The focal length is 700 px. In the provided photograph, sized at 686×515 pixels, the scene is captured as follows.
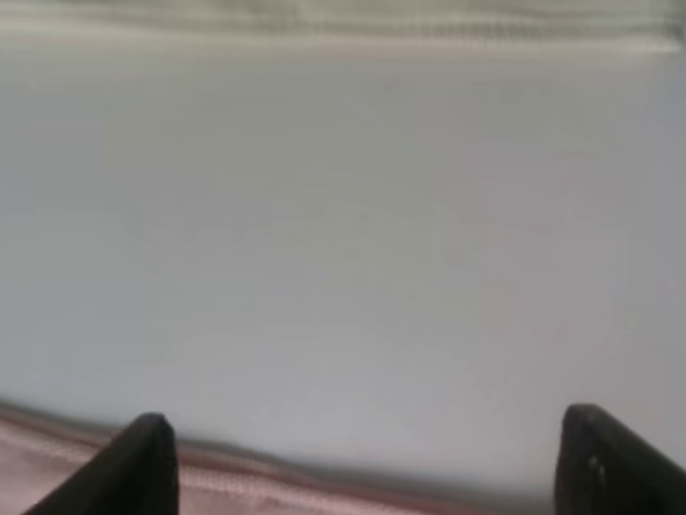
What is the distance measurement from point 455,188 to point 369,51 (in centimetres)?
4.9

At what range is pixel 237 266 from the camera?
227 millimetres

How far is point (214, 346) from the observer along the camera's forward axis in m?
0.23

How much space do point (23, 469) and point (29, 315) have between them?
0.169 feet

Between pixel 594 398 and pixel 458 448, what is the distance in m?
0.05

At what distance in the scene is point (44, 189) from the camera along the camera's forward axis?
22.3cm

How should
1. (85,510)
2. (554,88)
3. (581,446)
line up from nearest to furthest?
(85,510)
(581,446)
(554,88)

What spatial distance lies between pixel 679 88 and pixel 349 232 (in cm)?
10.6

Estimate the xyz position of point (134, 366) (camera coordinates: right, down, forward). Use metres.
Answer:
(-0.069, 0.036, 0.233)

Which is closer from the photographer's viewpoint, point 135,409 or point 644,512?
point 644,512

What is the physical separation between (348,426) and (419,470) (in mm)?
27

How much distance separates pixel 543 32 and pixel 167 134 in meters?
0.12

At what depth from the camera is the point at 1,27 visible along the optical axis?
0.21 m

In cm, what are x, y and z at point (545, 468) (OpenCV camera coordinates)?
(6.6, 6.8, 23.1)

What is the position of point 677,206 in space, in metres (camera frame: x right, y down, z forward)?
(0.101, -0.015, 0.216)

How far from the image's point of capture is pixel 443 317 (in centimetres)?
22.5

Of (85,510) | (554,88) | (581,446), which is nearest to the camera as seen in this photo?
(85,510)

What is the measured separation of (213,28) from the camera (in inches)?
8.54

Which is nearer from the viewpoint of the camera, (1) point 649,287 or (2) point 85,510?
(2) point 85,510

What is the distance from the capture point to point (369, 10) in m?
0.21

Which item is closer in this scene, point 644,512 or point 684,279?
point 644,512

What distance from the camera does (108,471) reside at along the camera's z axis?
85 millimetres

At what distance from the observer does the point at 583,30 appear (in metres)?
0.21
